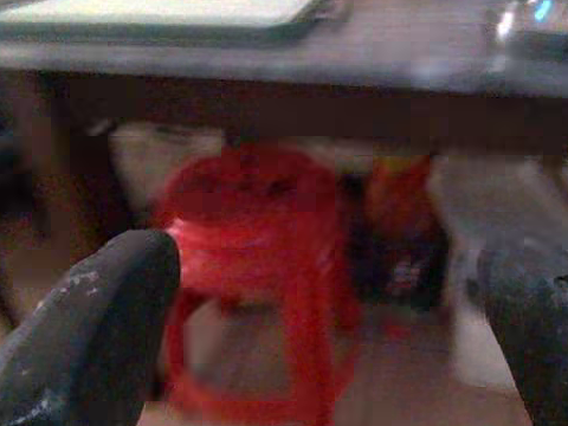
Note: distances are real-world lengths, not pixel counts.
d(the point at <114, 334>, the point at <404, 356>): 957 millimetres.
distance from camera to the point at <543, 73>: 388 millimetres.
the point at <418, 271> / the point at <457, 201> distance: 185 millimetres.
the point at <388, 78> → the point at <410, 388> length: 673 millimetres.
